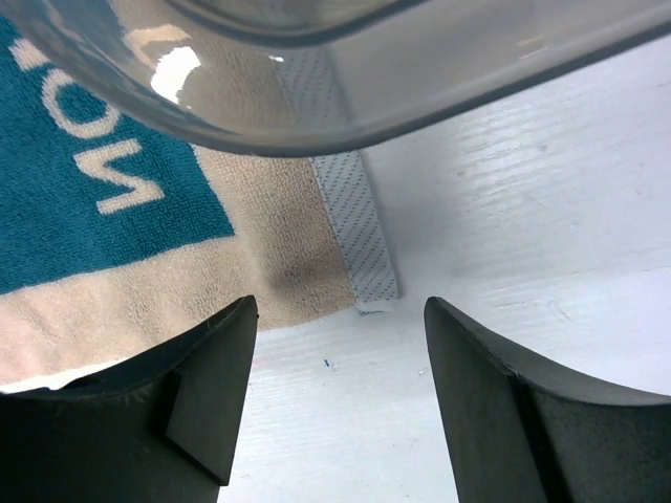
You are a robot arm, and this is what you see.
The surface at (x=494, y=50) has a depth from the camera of 12.3 cm.
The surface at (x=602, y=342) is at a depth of 17.0 cm.
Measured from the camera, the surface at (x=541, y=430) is 6.4 cm away.
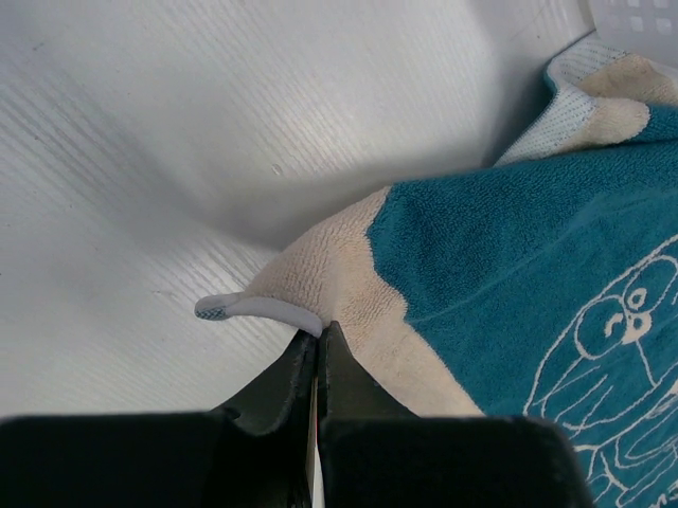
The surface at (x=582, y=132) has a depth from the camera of 18.5 cm.
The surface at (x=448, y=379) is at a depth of 25.0 cm.
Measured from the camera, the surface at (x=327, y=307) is 15.1 cm away.
